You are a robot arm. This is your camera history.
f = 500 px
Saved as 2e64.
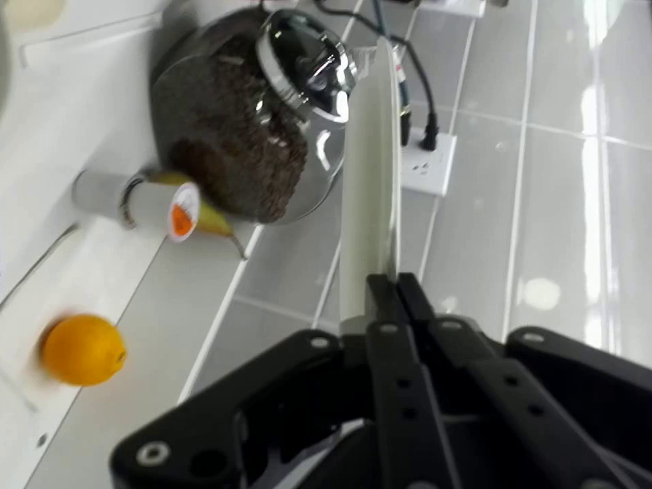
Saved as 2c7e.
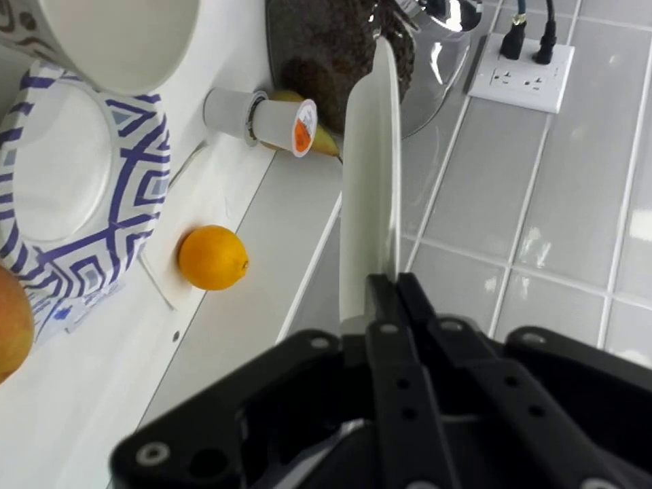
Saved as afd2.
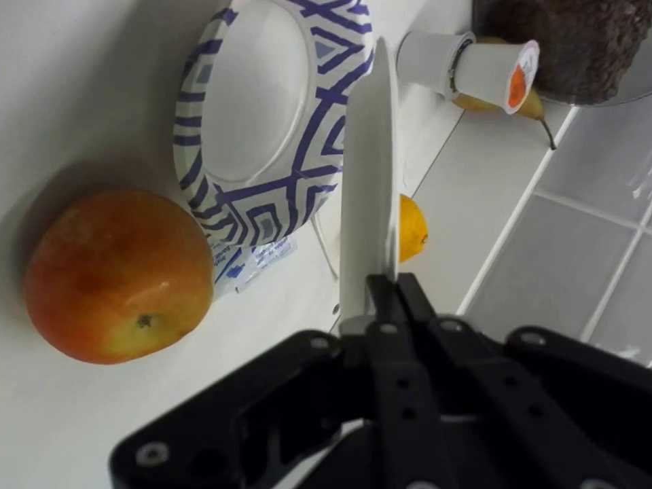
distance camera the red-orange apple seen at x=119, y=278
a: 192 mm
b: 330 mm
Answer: a
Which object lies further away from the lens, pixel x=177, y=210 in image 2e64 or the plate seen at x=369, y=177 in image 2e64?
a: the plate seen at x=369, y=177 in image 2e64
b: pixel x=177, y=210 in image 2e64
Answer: b
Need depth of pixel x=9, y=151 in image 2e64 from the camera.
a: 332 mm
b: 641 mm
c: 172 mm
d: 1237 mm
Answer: a
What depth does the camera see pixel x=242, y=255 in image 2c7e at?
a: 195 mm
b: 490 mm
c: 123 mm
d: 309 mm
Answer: b
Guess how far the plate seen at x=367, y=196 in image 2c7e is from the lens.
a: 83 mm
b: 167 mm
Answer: b
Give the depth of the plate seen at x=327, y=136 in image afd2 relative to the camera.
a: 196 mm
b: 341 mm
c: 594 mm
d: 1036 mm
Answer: b
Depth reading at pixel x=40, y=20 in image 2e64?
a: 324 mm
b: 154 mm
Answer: a
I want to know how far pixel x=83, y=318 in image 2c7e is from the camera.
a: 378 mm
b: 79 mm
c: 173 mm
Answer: a
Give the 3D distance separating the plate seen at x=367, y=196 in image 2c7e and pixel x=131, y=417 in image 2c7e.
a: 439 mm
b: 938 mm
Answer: a
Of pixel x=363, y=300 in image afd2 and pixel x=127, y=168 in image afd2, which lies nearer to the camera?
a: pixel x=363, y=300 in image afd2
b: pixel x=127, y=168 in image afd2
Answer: a
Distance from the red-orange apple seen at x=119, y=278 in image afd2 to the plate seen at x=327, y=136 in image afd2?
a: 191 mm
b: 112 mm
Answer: a
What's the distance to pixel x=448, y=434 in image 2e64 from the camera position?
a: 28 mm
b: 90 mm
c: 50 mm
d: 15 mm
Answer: b
